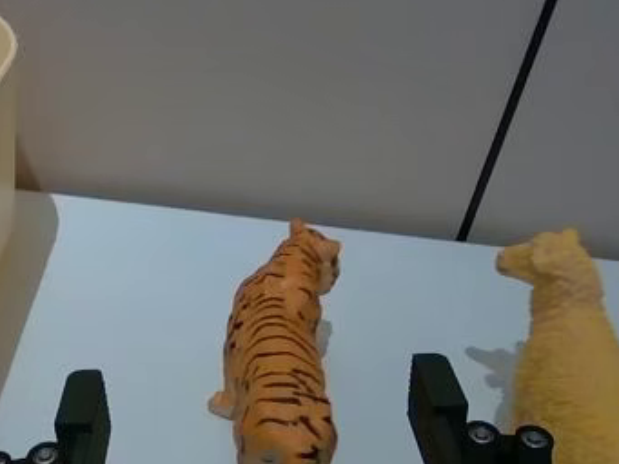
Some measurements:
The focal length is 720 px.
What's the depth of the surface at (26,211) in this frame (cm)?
27.4 cm.
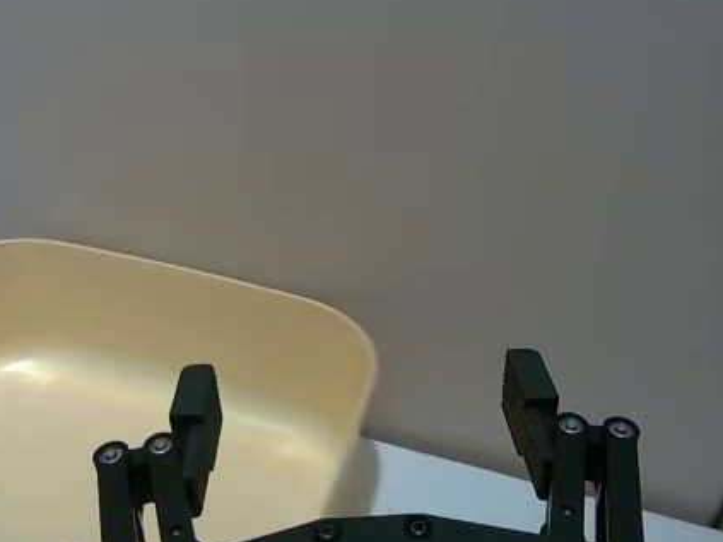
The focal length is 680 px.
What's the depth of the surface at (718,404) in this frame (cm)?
31.0 cm.
